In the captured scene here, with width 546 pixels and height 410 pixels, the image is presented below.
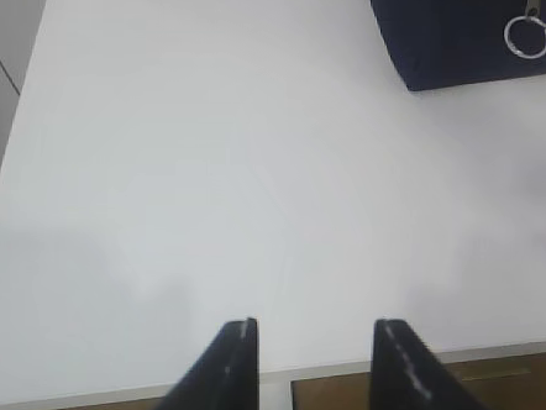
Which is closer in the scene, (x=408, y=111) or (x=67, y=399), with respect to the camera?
(x=67, y=399)

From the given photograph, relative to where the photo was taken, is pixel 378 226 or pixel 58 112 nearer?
pixel 378 226

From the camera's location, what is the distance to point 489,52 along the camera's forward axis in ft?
1.39

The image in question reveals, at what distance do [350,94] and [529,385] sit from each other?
32.20 inches

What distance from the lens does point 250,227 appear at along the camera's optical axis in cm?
39.4

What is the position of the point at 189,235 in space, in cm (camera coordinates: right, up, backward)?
(-5.4, -2.0, -39.6)

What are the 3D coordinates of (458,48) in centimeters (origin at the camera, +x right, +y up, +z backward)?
(12.8, 10.8, -41.5)

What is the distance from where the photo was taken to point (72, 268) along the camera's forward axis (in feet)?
1.28

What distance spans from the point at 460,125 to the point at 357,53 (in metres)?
0.11

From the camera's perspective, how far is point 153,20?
0.54 metres

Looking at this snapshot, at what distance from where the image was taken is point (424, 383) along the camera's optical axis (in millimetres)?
90

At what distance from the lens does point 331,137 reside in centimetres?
43.4

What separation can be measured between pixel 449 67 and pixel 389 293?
0.17 meters

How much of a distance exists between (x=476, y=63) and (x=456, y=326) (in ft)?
0.64

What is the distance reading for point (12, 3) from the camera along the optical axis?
813 millimetres

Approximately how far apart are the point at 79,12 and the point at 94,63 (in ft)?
0.25

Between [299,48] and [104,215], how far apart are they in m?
0.21

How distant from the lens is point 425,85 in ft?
1.42

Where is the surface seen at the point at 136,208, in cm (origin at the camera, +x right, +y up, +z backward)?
(-9.1, -0.2, -41.4)

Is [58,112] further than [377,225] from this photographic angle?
Yes

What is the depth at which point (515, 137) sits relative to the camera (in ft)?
1.36
